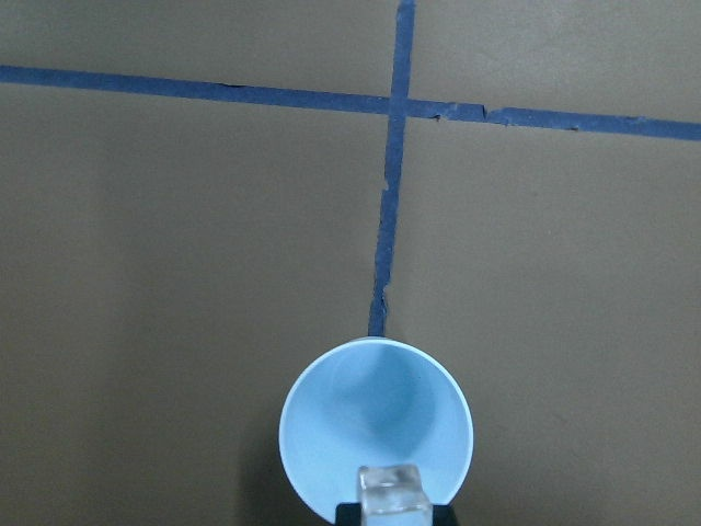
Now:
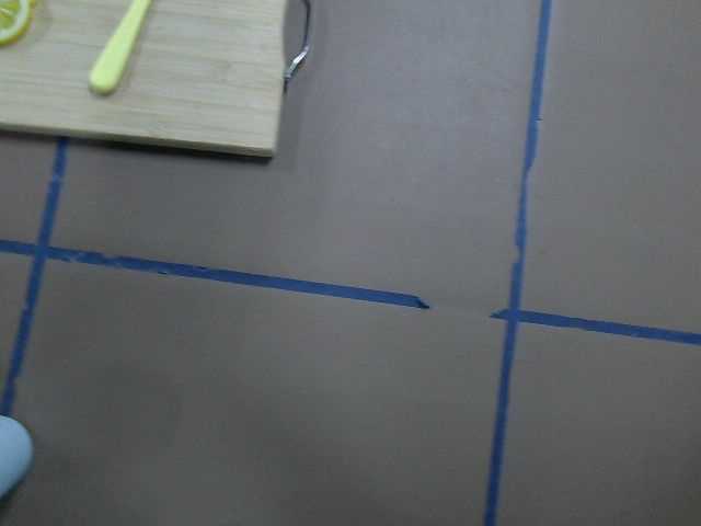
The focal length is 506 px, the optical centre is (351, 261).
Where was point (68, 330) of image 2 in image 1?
[447, 217]
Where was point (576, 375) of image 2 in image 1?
out of view
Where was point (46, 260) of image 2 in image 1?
[407, 119]
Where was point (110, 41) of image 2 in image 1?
out of view
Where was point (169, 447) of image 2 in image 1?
[603, 377]
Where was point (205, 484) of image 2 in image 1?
[658, 428]
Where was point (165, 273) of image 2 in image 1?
[577, 129]
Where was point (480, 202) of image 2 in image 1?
out of view
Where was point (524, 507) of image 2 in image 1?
out of view
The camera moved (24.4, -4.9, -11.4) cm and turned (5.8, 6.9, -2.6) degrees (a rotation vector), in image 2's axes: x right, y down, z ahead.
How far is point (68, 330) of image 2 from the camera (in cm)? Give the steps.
Same point in image 1: (447, 217)
Lens distortion: small
With the camera's turn undone = (447, 217) rotated by (-5.8, -6.9, 2.6) degrees = (385, 272)
Parallax in x = 385 - 68 = 317 px
Pixels from centre = 385 - 351 = 34 px
Depth = (focal length * move right - pixels from centre * move ahead) / parallax = (506 * 24.4 - 34 * (-11.4)) / 317 = (12346.4 - (-387.6)) / 317 = 12734 / 317 = 40.2 cm
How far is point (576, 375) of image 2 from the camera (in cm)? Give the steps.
Same point in image 1: out of view, so can't triangulate
Depth: about 43.4 cm
